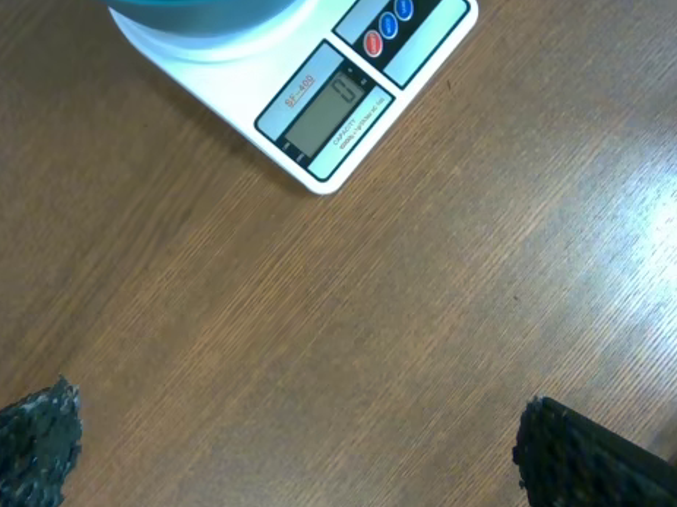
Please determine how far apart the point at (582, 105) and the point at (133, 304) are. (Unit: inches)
12.1 inches.

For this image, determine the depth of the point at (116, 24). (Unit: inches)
12.1 inches.

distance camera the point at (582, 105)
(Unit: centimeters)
30.2 centimeters.

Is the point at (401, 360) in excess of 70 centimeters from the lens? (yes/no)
No.

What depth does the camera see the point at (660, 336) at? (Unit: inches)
11.5 inches.

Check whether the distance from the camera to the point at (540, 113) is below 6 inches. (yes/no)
No.

